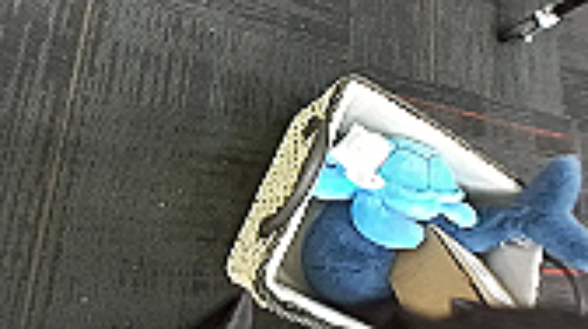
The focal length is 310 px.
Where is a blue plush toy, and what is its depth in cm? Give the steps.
Location: (365, 225)
Edges: (316, 222), (575, 222)
Span in the image = 575 - 316 = 259 px
True span: about 33.3 cm
Distance = focal length * true span / span in the image = 310 * 33.3 / 259 = 39.9 cm
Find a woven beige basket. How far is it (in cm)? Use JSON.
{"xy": [355, 103], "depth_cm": 41.1}
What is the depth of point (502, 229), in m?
0.444
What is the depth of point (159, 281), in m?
0.429
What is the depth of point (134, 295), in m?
0.416
